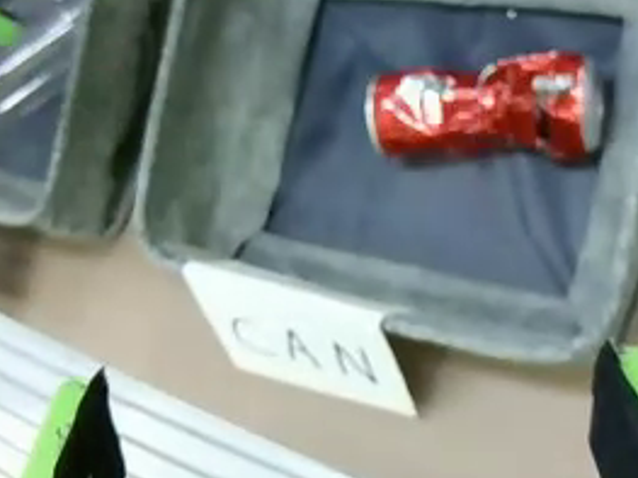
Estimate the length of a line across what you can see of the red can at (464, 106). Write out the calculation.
Real size ≈ 13.0 cm
Edges: (367, 106), (602, 106)
Apparent size = 602 − 367 = 235 px
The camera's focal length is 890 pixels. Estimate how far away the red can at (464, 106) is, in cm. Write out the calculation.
Distance = focal length × real size / apparent size = 890 × 13.0 / 235 = 49.2 cm
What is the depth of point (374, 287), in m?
0.51
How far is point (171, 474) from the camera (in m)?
0.72
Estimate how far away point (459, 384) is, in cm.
49.2
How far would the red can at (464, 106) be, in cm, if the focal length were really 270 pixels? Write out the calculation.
Distance = focal length × real size / apparent size = 270 × 13.0 / 235 = 14.9 cm
